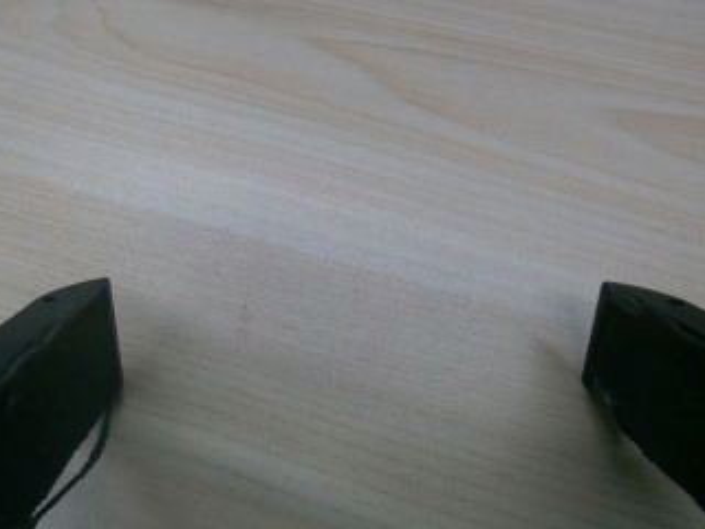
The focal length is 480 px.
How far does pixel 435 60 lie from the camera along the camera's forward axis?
17.0 cm

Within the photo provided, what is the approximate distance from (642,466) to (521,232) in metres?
0.064

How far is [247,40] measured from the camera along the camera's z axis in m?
0.168

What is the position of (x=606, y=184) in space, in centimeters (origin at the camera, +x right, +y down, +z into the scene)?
(7.6, -2.4, 15.2)

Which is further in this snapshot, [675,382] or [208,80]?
[208,80]

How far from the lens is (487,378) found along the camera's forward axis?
4.86 inches

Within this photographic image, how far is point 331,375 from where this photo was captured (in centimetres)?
12.0

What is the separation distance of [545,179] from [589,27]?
74mm

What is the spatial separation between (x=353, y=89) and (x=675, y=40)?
0.119m

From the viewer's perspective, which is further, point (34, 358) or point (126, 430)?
point (126, 430)

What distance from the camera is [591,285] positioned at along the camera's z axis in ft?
0.450

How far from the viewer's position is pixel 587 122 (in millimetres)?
162

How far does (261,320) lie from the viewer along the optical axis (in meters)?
0.124

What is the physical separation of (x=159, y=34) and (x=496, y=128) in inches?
4.82

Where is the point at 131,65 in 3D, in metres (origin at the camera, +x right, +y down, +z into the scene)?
(-0.077, -0.069, 0.159)

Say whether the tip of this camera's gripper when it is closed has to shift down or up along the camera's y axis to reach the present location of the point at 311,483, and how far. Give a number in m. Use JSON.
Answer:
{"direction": "down", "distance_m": 0.042}

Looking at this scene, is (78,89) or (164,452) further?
(78,89)

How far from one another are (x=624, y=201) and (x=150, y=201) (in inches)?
5.54

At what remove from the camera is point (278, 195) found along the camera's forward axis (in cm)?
14.1

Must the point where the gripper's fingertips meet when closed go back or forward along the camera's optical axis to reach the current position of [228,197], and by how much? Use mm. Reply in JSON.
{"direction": "forward", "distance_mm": 26}

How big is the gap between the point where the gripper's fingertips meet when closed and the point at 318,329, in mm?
16

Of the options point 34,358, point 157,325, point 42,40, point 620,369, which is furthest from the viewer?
point 42,40

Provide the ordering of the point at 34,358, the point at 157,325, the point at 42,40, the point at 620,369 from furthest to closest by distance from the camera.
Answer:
the point at 42,40 → the point at 157,325 → the point at 620,369 → the point at 34,358

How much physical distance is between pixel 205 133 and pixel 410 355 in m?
0.093

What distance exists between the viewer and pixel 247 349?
0.121m

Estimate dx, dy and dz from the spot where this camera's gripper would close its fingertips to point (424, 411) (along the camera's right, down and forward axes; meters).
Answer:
(0.019, 0.027, 0.006)

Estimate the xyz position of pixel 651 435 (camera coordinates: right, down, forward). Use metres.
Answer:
(0.050, 0.029, 0.086)
